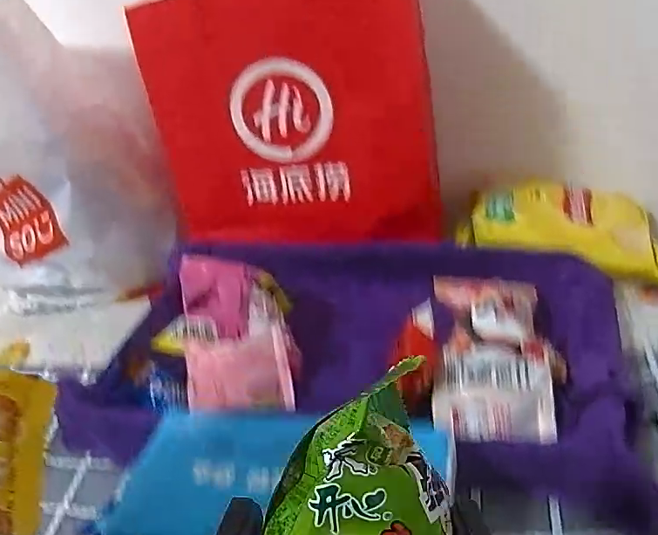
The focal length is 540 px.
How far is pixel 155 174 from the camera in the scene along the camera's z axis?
0.509 m

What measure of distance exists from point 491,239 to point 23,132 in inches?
16.25

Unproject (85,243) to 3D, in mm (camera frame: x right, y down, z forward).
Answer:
(-229, -30, 475)

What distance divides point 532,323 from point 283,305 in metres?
0.180

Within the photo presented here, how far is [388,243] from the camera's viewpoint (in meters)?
0.441

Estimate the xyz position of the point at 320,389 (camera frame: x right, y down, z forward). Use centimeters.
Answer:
(-0.6, 8.0, 34.8)

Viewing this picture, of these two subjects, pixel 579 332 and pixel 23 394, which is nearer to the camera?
pixel 23 394

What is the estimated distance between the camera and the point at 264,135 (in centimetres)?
43.3

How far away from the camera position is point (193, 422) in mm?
261

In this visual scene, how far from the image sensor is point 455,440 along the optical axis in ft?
0.820

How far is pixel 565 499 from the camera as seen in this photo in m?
0.241

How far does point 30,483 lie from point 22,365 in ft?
1.136

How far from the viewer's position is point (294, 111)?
1.365ft

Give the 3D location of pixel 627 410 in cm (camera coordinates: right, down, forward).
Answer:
(16.3, 7.1, 25.2)

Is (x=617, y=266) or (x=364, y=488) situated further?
(x=617, y=266)

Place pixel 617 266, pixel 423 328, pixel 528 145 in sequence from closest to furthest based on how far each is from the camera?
1. pixel 423 328
2. pixel 617 266
3. pixel 528 145

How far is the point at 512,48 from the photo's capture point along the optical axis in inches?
17.57

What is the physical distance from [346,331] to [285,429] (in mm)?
158

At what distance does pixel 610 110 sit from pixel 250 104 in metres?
0.329

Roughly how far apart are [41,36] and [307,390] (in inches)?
15.80

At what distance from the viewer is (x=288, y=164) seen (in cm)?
44.1

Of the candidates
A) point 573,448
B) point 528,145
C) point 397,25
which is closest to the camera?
point 573,448
